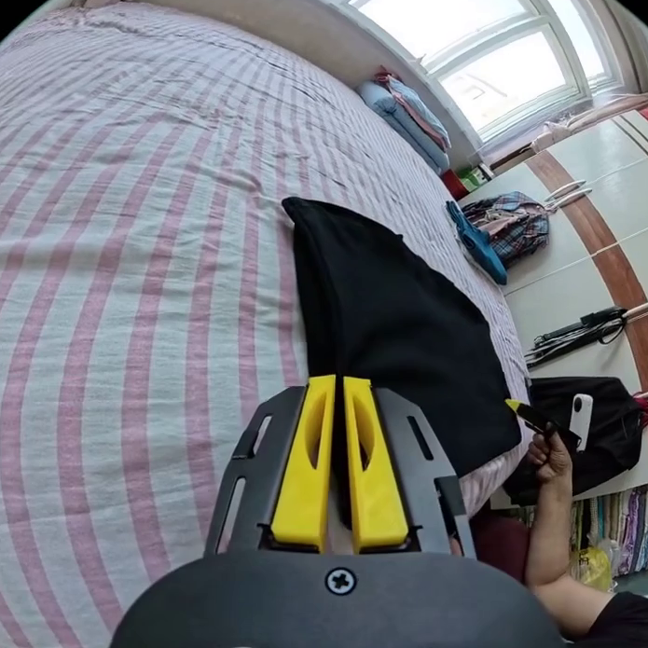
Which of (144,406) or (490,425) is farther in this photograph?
(490,425)

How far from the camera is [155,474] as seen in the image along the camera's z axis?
5.26 inches

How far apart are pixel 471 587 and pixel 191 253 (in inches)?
11.49

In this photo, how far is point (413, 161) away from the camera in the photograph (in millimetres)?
1279

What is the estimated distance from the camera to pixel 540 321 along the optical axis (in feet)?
5.583

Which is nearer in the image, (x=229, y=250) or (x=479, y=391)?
(x=229, y=250)

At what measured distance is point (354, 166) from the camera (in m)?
0.632

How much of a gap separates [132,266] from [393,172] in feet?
3.094

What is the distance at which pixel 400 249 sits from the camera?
1.534ft

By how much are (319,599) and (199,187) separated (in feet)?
1.197

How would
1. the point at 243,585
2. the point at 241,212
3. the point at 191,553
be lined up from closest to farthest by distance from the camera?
the point at 243,585 < the point at 191,553 < the point at 241,212

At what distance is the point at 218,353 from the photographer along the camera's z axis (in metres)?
0.213

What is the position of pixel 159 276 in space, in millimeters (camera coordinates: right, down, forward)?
(-145, -48, 209)

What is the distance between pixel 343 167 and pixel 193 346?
22.24 inches

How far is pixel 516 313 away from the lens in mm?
1876

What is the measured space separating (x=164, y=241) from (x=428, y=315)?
429 mm

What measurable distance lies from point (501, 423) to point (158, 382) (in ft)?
2.181

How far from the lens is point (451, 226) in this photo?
1139 millimetres

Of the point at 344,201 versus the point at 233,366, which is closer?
the point at 233,366

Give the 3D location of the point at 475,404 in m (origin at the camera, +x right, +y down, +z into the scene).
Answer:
(0.309, 0.151, 0.462)

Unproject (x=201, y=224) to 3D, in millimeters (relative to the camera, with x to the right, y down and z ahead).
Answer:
(-130, -112, 260)

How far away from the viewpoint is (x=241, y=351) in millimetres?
230

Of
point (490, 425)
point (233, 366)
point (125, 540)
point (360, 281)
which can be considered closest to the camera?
point (125, 540)
